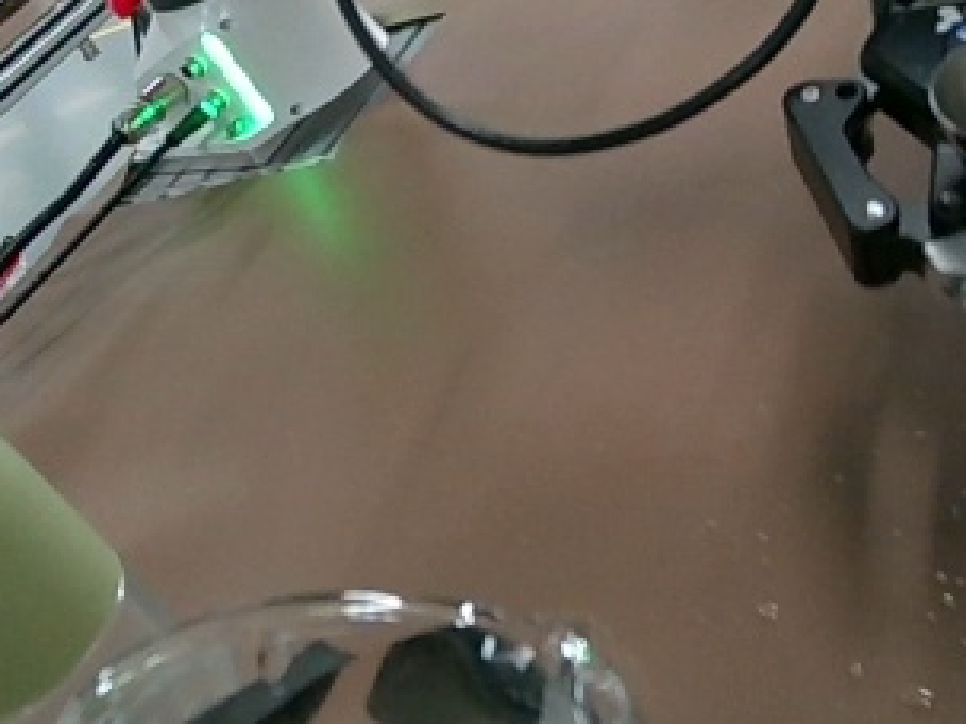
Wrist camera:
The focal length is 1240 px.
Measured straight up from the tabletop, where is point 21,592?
Measured up from the tabletop, point 21,592 is at 4.5 inches.
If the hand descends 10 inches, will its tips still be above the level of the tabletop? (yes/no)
no
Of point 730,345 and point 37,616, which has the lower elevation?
Of point 730,345 and point 37,616, point 730,345 is lower.
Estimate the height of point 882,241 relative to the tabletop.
Point 882,241 is 4.7 inches above the tabletop.
